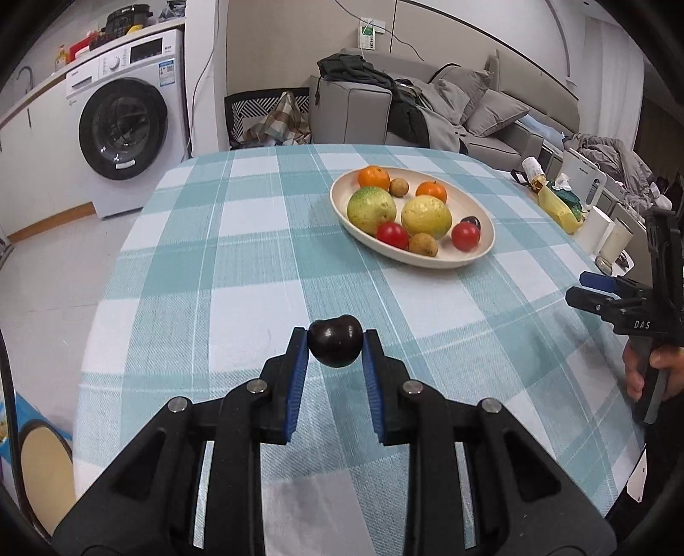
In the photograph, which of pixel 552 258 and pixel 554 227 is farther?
pixel 554 227

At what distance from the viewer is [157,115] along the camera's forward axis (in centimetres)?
74.2

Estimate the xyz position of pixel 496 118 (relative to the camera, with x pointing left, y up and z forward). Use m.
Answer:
(-0.934, 0.866, 1.126)

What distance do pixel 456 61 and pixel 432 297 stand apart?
201.9 centimetres

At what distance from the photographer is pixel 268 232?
10.36 inches

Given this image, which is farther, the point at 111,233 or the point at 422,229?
the point at 111,233

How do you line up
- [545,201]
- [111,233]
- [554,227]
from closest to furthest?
1. [554,227]
2. [545,201]
3. [111,233]

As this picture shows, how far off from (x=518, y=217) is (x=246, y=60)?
1579 millimetres

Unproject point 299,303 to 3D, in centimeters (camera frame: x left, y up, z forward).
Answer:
(2.7, -2.8, 20.3)

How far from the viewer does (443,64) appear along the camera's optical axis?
1313mm

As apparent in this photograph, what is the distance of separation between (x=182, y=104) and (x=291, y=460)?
1.216 meters

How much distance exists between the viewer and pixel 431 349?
0.181 meters

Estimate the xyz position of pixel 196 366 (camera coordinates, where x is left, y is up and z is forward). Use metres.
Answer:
(0.095, -0.068, 0.155)

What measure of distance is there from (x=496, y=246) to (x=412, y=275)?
144 millimetres

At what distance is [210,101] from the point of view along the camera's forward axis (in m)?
0.854

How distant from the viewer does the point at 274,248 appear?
9.69 inches

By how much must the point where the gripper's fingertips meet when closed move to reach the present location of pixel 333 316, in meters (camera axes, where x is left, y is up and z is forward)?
(0.000, -0.002, 0.067)

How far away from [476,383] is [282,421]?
15.8 centimetres

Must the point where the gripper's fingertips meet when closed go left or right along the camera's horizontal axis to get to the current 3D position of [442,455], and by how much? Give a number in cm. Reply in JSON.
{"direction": "right", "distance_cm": 2.6}

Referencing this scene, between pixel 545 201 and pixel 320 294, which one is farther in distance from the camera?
pixel 545 201

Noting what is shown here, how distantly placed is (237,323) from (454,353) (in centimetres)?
16.6

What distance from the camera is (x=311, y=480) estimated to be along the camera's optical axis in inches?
4.40

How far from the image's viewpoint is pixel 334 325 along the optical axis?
0.381ft

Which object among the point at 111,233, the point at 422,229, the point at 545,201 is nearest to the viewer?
the point at 422,229

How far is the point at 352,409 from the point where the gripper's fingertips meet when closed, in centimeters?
5.7

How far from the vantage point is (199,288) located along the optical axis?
20.3cm

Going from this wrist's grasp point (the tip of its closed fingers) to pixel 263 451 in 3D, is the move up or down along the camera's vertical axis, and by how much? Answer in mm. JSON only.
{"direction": "down", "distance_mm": 72}
